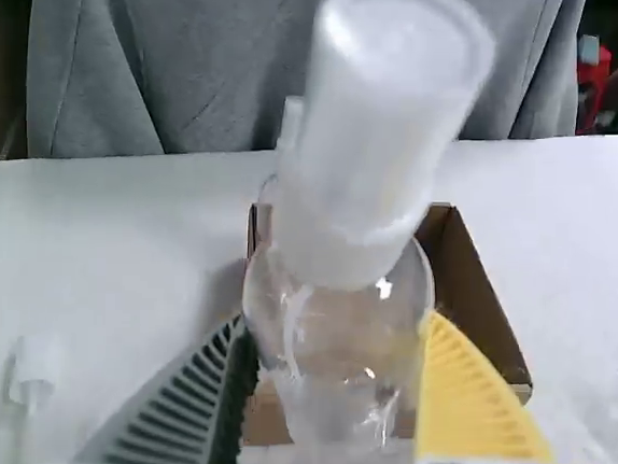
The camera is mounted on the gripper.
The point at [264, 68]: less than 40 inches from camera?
Yes.
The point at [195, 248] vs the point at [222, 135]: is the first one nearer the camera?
Yes.
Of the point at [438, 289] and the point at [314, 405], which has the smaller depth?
The point at [314, 405].
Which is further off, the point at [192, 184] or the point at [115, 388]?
The point at [192, 184].
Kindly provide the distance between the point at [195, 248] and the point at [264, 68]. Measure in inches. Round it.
Approx. 7 inches.
